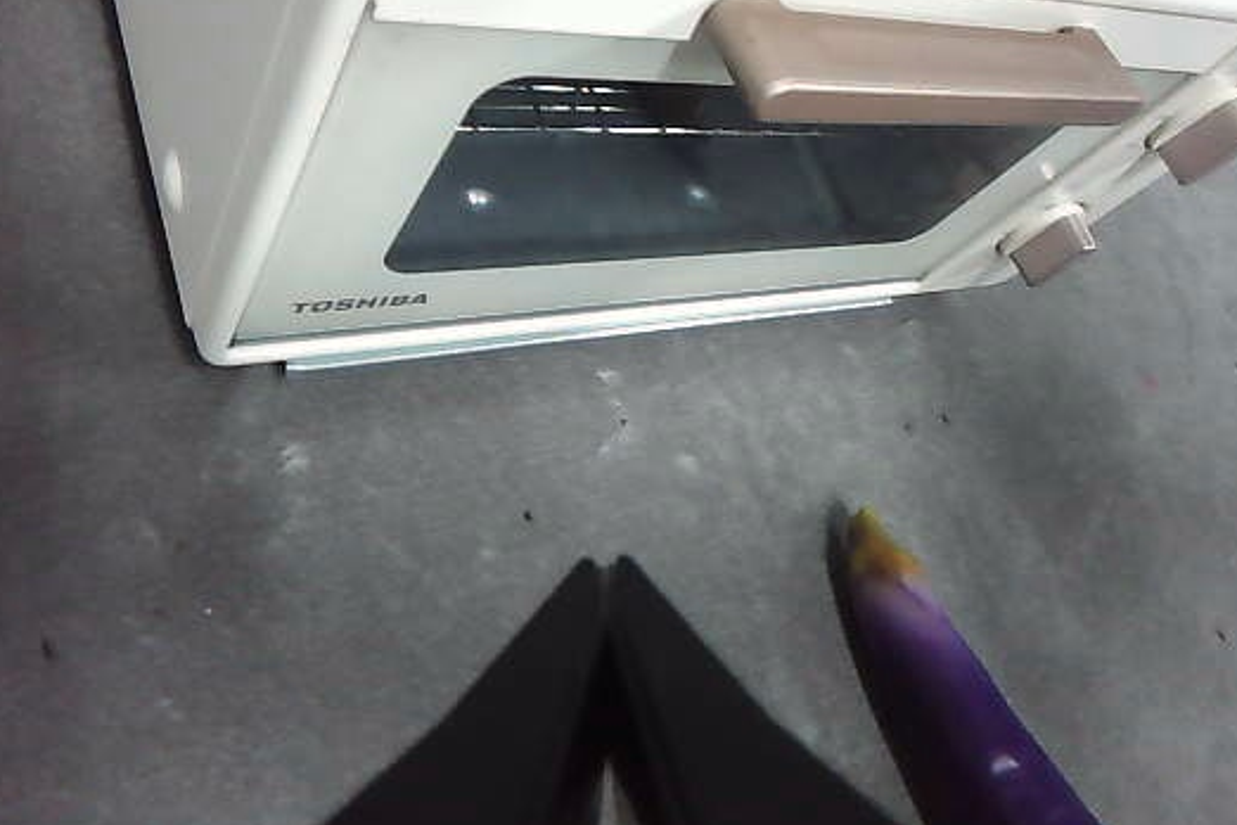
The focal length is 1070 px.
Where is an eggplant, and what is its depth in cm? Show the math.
Location: (970, 707)
Edges: (895, 763), (998, 691)
Apparent size = sqrt((998 - 895)^2 + (763 - 691)^2) = 126 px
Physical size ≈ 4.5 cm
Distance = focal length * physical size / apparent size = 1070 * 4.5 / 126 = 38.2 cm
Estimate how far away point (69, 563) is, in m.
0.294
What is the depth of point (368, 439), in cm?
35.2
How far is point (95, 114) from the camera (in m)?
0.365
